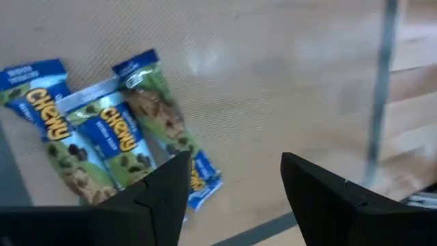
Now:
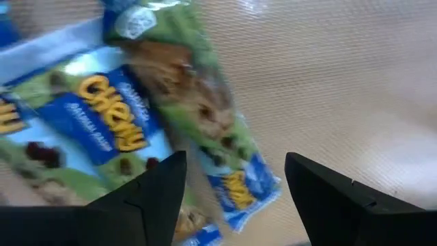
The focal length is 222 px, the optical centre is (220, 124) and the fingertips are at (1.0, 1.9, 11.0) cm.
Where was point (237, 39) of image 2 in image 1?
[184, 87]
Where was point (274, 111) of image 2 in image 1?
[209, 126]
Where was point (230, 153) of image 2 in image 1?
[184, 148]
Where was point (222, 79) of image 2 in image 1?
[176, 107]
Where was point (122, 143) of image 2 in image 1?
[122, 145]
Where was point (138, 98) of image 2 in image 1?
[131, 118]
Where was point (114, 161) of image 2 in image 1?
[117, 157]
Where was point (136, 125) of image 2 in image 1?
[130, 134]
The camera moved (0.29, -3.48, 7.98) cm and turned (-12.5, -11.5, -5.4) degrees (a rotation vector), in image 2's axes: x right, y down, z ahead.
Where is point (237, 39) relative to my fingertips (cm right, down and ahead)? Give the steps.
Same point in image 1: (184, 87)
Lens distortion: small
With the camera's turn undone = (184, 87) rotated by (12.5, 11.5, 5.4) degrees = (234, 34)
Parallax in y = 34 - 39 = -5 px, too small to triangulate
Estimated depth ≈ 10.5 cm
Right of the camera = (x - centre x) · depth / focal length = (237 - 220) · 10.5 / 222 = 0.8 cm
Down from the camera = (y - centre y) · depth / focal length = (39 - 124) · 10.5 / 222 = -4.0 cm
From the fingertips = (right, down, depth) - fingertips = (0.8, -4.0, 10.5) - (1.0, 1.9, 11.0) = (-0.2, -5.9, -0.5) cm
Between the fingers? no
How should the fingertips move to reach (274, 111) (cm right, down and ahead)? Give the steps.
Same point in image 1: (209, 126)
Lens distortion: small
With the camera's turn undone = (209, 126) rotated by (12.5, 11.5, 5.4) degrees = (256, 78)
Parallax in y = 78 - 111 = -33 px
Pixels from centre = 78 - 124 = -46 px
Depth = (focal length · move down - pixels from centre · move ahead) / parallax = (222 · (-3.48) - (-46) · 7.98) / (-33) = (-772.56 - (-367.08)) / (-33) = -405.48 / (-33) = 12.3 cm
Right of the camera = (x - centre x) · depth / focal length = (274 - 220) · 12.3 / 222 = 3.0 cm
Down from the camera = (y - centre y) · depth / focal length = (111 - 124) · 12.3 / 222 = -0.7 cm
From the fingertips = (right, down, depth) - fingertips = (3.0, -0.7, 12.3) - (1.0, 1.9, 11.0) = (2.0, -2.6, 1.3) cm
Between the fingers? no
